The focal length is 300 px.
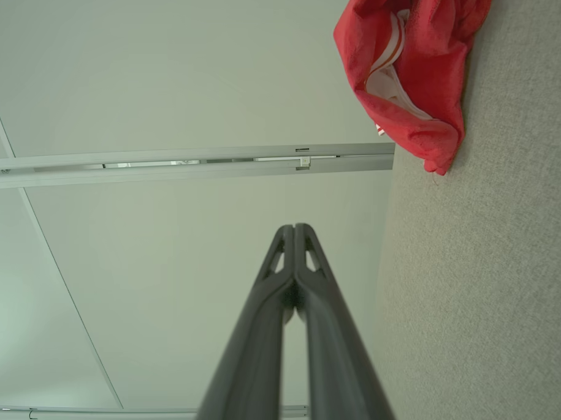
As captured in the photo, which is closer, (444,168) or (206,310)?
(444,168)

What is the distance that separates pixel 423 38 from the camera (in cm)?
21.2

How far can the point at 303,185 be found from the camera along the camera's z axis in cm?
77.5

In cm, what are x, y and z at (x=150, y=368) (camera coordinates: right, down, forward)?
(-43.2, 52.8, 99.8)

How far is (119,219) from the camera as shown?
78.7 centimetres

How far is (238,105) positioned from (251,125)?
5.4 centimetres

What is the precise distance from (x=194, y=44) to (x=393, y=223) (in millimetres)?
570

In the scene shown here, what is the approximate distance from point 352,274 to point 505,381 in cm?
69.5

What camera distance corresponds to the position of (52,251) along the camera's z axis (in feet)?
2.662

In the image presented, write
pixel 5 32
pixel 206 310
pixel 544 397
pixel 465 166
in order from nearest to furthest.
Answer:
pixel 544 397 → pixel 465 166 → pixel 5 32 → pixel 206 310

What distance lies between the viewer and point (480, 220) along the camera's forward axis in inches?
7.94

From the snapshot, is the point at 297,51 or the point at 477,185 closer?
the point at 477,185

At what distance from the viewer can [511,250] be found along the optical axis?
17.8cm

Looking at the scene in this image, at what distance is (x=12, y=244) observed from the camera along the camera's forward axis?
0.795 meters

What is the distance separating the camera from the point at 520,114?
0.160m

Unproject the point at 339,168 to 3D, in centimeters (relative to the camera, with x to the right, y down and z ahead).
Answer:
(15.0, -10.7, 75.8)

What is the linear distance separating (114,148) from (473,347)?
30.74 inches

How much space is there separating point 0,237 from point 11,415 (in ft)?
2.577

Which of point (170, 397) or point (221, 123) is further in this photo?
point (170, 397)

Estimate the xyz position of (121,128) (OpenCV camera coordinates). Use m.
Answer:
(-0.374, -0.192, 0.707)

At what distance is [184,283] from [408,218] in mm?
716

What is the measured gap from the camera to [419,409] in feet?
1.107

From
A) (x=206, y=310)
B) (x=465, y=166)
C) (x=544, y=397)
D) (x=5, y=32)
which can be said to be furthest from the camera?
(x=206, y=310)
